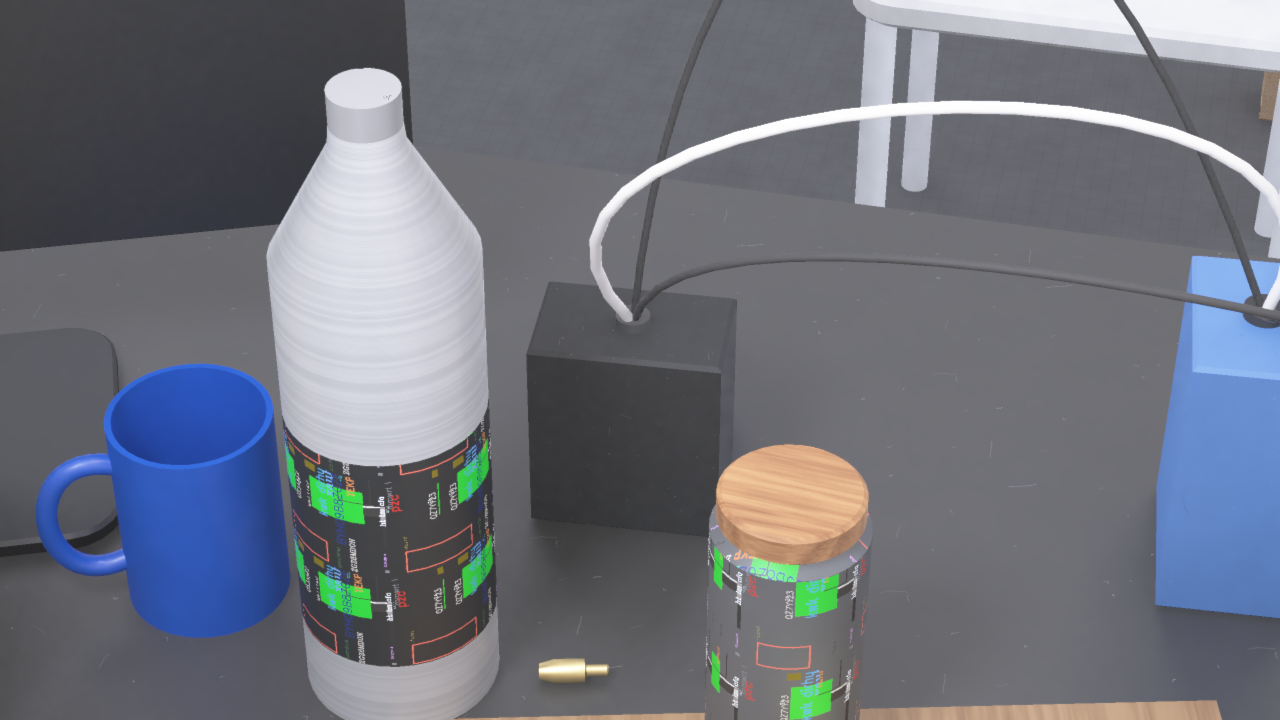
Prompt: If I drew a straight line from the jar @ column 787, row 587 to the mug @ column 187, row 516, how long would it be? Report lengths in m. Digits only.
Response: 0.3

Prompt: Give the depth of the point at column 638, row 346 relative to the camera. Report lengths in m. Digits only.
Response: 1.3

Prompt: What is the direct line distance between the point at column 462, row 121 and the bottle @ column 386, row 420? Report lengths in m. Digits only.
Response: 2.0

Prompt: How far away from the viewer does the bottle @ column 386, row 420 sit? Report lengths in m. Digits only.
Response: 1.1

Prompt: What's the camera-distance offset of the point at column 755, row 312 beyond the jar @ column 787, row 587? Report lengths in m. Digits only.
Response: 0.4

Prompt: Going by depth from the camera, is the point at column 462, row 121 the nearer one relative to the mug @ column 187, row 516?
Response: no

